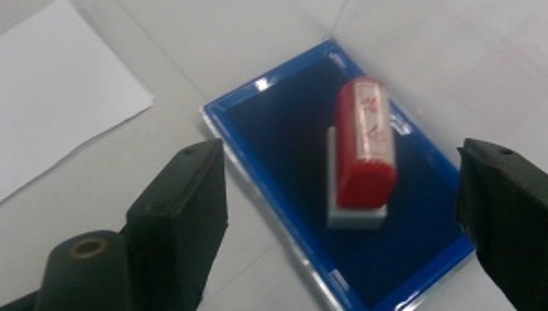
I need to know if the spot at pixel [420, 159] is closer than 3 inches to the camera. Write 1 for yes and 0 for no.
0
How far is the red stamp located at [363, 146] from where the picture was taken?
5.5 inches
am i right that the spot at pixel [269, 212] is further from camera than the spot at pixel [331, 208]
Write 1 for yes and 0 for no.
1
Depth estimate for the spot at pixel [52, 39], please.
9.9 inches
